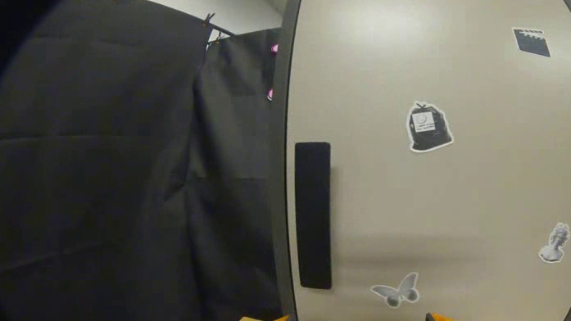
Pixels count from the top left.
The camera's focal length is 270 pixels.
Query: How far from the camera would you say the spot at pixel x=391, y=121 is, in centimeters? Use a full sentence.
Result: The distance from the camera to the spot at pixel x=391, y=121 is 22.6 cm.
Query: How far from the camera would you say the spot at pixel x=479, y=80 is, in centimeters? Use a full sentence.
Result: The distance from the camera to the spot at pixel x=479, y=80 is 19.5 cm.
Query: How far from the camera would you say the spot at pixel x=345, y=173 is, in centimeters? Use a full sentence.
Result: The distance from the camera to the spot at pixel x=345, y=173 is 24.1 cm.
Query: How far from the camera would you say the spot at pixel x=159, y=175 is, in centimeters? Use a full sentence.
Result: The distance from the camera to the spot at pixel x=159, y=175 is 101.7 cm.
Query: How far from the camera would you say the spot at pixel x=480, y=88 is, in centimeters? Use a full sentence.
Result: The distance from the camera to the spot at pixel x=480, y=88 is 19.5 cm.
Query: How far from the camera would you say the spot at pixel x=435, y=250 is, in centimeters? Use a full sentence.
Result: The distance from the camera to the spot at pixel x=435, y=250 is 20.6 cm.
